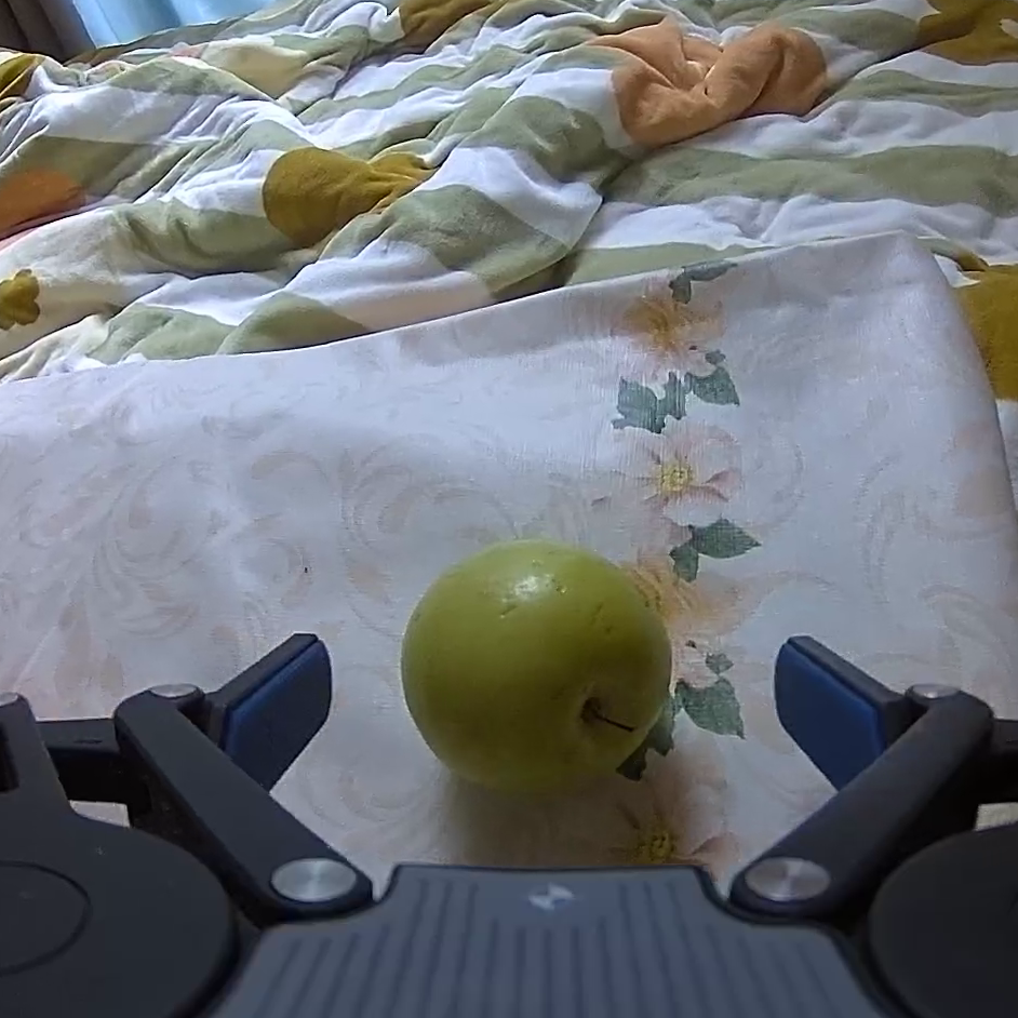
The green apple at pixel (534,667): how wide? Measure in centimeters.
5.4 centimeters
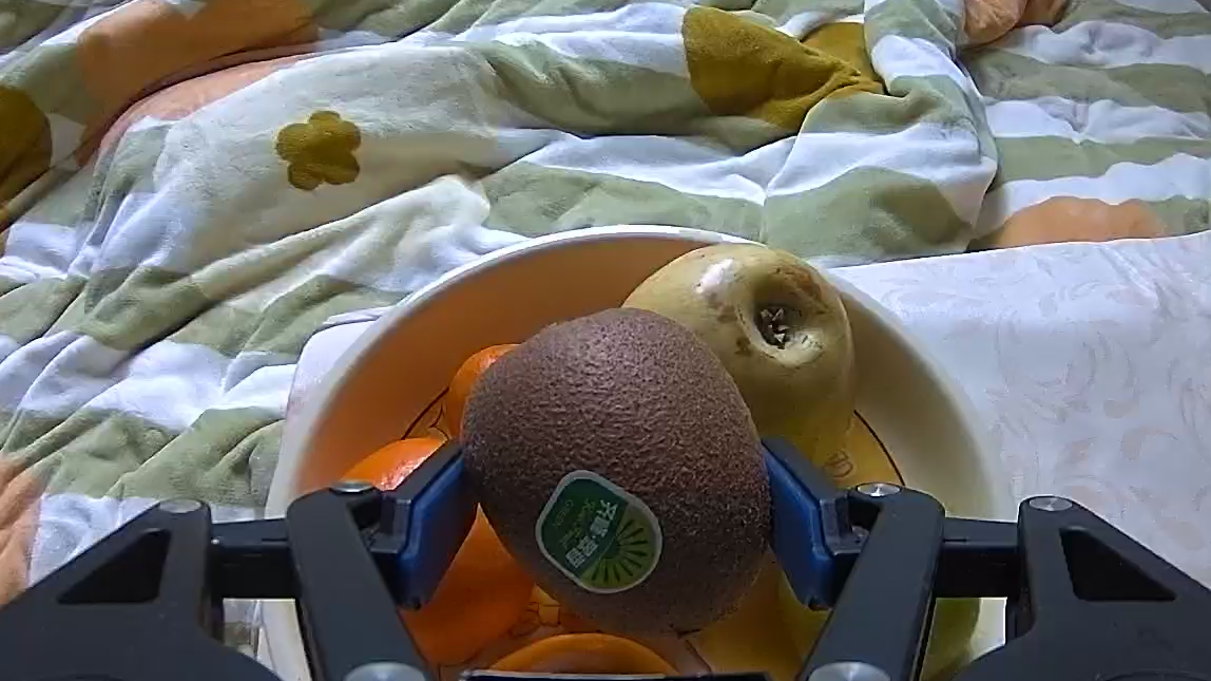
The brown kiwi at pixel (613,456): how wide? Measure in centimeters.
4.5 centimeters
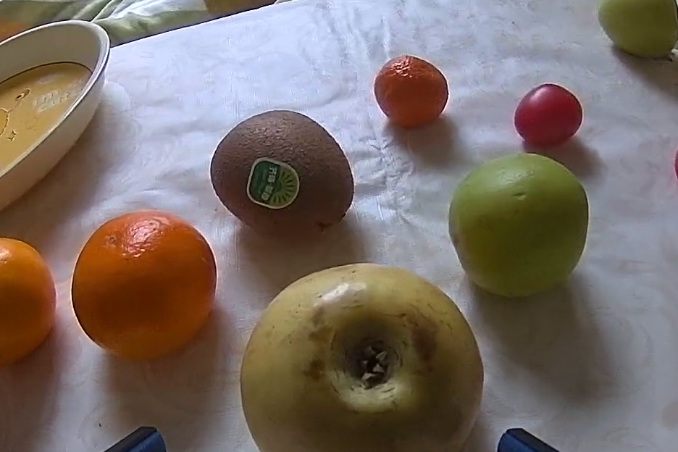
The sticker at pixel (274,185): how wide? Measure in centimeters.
2.0 centimeters
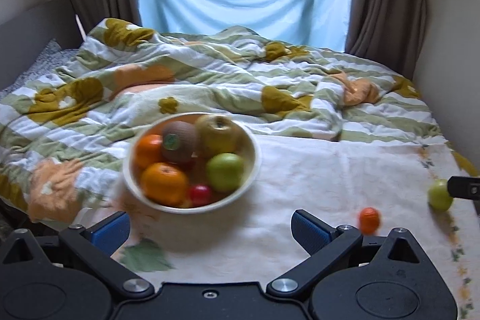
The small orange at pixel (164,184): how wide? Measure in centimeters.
6.2 centimeters
